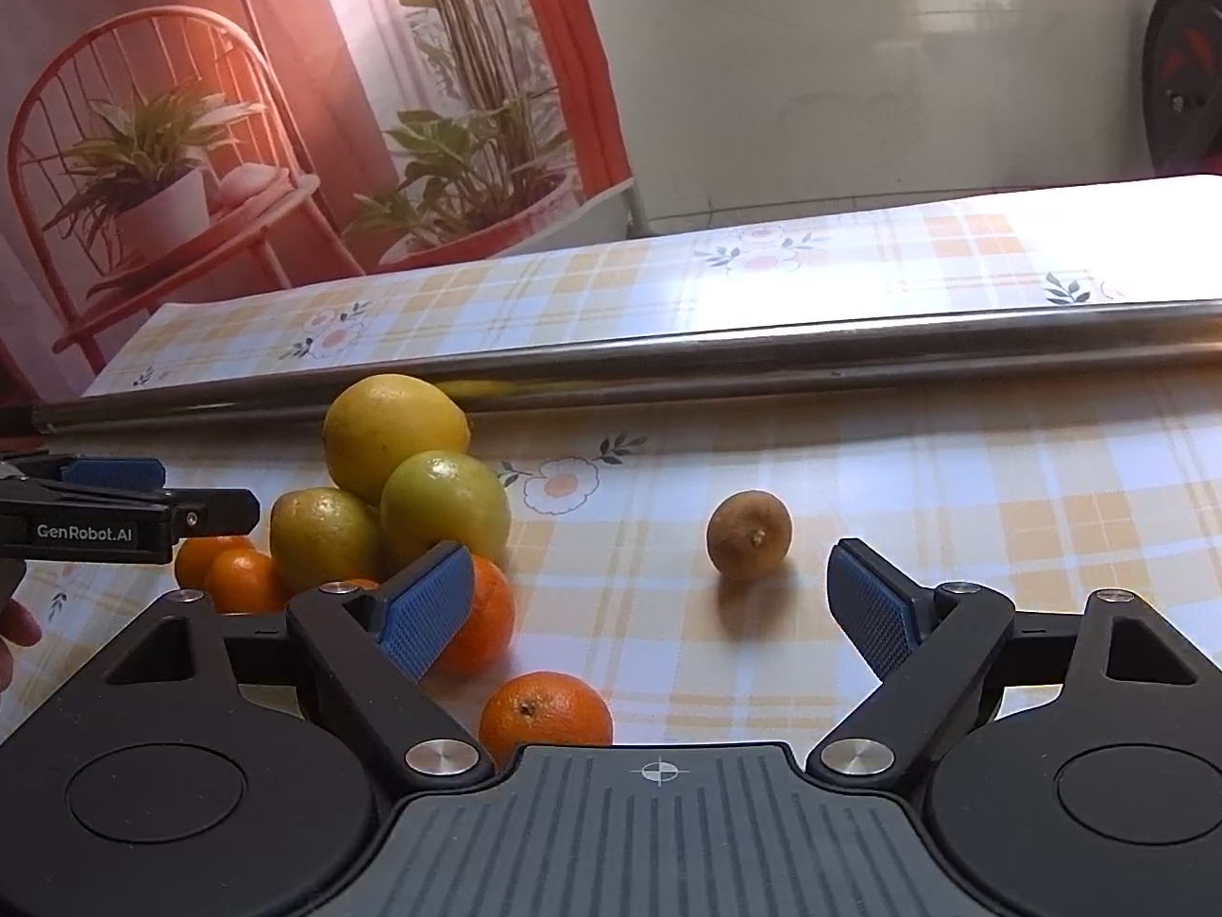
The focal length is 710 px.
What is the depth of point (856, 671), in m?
0.189
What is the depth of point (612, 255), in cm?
41.6
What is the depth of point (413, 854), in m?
0.044
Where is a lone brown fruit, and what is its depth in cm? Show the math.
Position in the image: (748, 534)
Edge pixels: (749, 490), (749, 584)
Apparent size = 584 − 490 = 94 px
Physical size ≈ 3.0 cm
Depth = focal length × physical size / apparent size = 710 × 3.0 / 94 = 22.7 cm
